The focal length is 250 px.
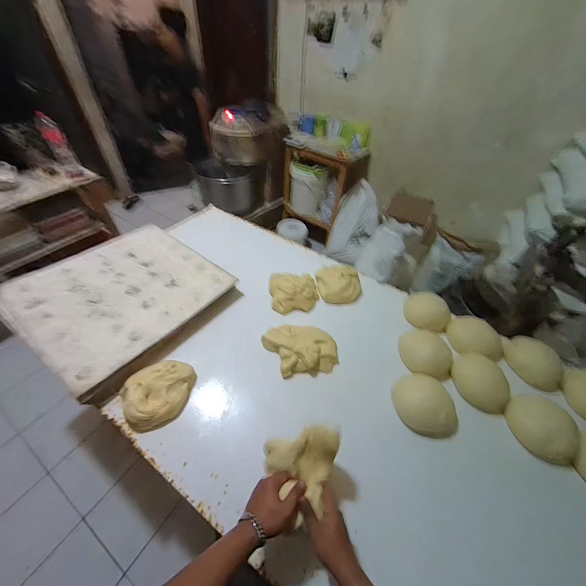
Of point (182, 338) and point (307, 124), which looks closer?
point (182, 338)

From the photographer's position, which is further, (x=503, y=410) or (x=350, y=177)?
(x=350, y=177)

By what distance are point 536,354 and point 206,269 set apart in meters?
1.224

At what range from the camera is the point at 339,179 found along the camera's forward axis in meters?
2.099

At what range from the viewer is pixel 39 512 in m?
1.190

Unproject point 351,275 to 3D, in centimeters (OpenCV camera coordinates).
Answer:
(25.1, -7.3, 107.5)

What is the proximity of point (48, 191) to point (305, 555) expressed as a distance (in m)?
2.230

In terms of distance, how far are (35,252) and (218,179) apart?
1423mm

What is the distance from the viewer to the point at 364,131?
2.162m

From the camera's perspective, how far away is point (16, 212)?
58.70 inches

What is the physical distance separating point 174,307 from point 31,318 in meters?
0.428

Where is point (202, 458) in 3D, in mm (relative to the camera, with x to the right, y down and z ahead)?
(-236, 431, 658)

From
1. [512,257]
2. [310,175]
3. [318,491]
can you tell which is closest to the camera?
[318,491]

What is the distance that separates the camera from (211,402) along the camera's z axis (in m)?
0.739

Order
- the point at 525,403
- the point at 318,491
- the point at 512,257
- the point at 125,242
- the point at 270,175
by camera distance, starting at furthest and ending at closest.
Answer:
1. the point at 270,175
2. the point at 512,257
3. the point at 125,242
4. the point at 525,403
5. the point at 318,491

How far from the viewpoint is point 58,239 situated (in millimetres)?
1743

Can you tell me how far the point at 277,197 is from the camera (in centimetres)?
268.4

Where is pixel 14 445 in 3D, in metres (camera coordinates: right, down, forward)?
(-1.510, 0.823, 1.363)

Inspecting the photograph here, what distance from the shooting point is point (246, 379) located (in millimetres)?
794

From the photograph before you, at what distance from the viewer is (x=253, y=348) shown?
870 millimetres

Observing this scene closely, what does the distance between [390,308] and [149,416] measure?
90.6 centimetres

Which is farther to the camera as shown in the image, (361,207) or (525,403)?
(361,207)

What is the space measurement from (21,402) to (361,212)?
274.4 cm
